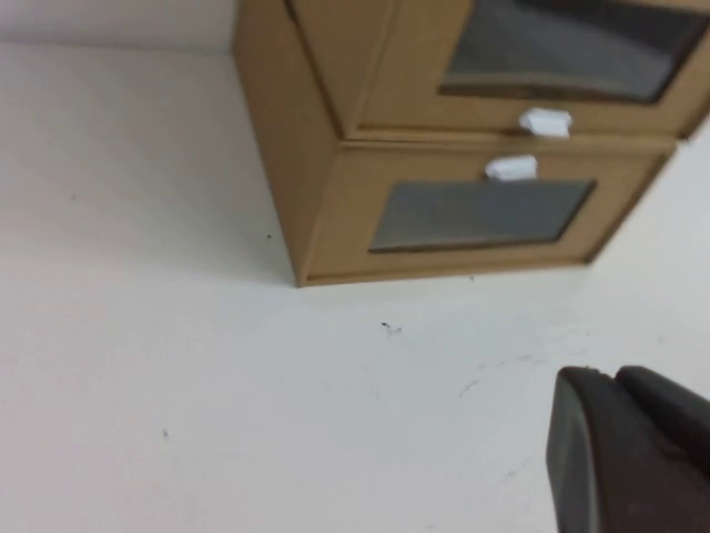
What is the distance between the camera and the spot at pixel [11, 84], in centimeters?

Around 47.7 centimeters.

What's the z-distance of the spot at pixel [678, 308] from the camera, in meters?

Around 0.501 meters.

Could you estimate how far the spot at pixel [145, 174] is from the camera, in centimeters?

Around 45.2 centimeters.

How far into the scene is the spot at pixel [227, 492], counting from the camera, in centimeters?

Around 32.5 centimeters.

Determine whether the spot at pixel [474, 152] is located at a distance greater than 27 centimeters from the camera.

Yes.

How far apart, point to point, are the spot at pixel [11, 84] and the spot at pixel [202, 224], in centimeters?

Around 17.9 centimeters.

